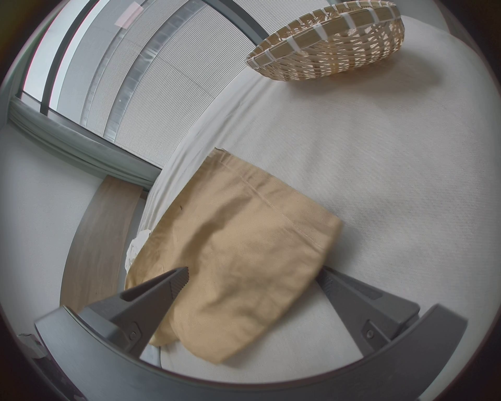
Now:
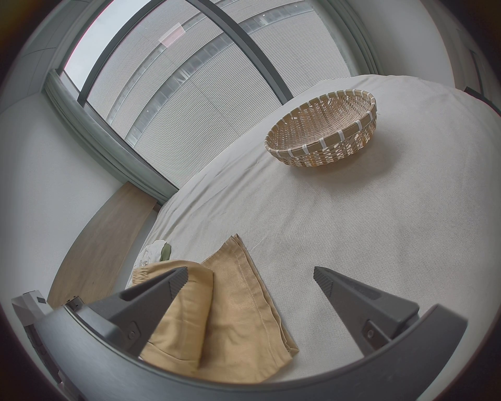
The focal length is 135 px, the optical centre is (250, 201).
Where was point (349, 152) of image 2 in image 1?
[386, 47]
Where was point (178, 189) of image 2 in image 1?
[161, 169]
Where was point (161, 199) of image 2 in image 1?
[147, 185]
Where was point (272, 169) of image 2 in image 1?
[262, 103]
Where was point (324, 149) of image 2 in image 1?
[351, 32]
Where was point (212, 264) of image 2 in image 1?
[192, 257]
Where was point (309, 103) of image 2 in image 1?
[300, 20]
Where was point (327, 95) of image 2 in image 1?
[323, 9]
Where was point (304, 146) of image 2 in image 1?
[315, 25]
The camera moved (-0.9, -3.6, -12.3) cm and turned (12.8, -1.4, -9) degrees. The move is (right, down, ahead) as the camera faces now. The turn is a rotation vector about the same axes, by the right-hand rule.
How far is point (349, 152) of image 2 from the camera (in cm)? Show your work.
In image 1: (386, 47)
Lens distortion: too large to triangulate
Estimated depth ≈ 19.1 cm
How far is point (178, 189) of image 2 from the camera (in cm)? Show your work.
In image 1: (161, 169)
Lens distortion: too large to triangulate
Estimated depth ≈ 132.6 cm
